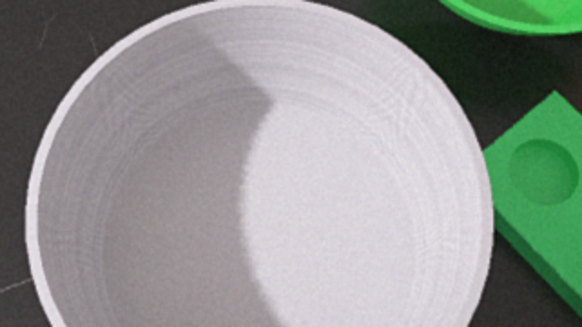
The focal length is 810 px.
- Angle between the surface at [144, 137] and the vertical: 14°
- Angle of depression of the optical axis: 70°
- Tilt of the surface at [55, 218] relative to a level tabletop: 82°
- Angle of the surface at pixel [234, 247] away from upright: 90°
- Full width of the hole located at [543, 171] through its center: 2.6 centimeters
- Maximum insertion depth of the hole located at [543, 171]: 0.8 centimeters
